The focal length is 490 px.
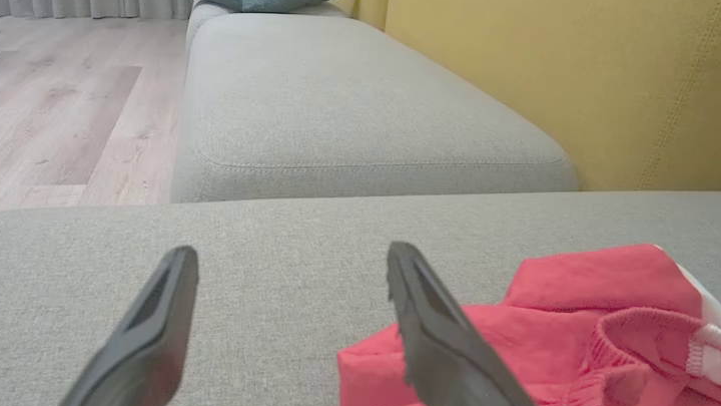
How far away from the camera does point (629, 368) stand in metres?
0.210

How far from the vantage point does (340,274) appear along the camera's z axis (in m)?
0.340

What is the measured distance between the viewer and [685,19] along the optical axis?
640mm

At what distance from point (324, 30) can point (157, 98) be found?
0.844 metres

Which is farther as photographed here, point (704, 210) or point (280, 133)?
point (280, 133)

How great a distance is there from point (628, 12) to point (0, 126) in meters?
1.660

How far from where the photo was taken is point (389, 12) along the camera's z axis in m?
1.586

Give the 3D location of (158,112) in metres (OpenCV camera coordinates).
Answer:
(-0.711, -0.321, 1.657)

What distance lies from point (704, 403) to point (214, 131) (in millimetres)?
575

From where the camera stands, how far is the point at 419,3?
1.362m

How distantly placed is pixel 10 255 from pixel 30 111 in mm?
1545

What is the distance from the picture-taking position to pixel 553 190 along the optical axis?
71.9cm

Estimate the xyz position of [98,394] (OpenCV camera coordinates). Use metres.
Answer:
(-0.036, 0.027, 0.063)

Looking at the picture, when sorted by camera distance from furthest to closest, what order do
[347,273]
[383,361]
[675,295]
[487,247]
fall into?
[487,247] > [347,273] > [675,295] > [383,361]

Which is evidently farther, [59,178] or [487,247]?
[59,178]

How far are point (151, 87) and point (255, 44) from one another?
3.441ft

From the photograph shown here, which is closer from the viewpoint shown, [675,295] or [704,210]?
[675,295]

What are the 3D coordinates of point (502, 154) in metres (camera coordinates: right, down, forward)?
(0.189, -0.065, 0.699)

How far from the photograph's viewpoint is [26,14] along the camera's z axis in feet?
10.039

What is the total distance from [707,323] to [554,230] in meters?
0.194

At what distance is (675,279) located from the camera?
273 millimetres

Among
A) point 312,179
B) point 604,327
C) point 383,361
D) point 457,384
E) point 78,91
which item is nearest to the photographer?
point 457,384

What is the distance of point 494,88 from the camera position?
1.005 metres
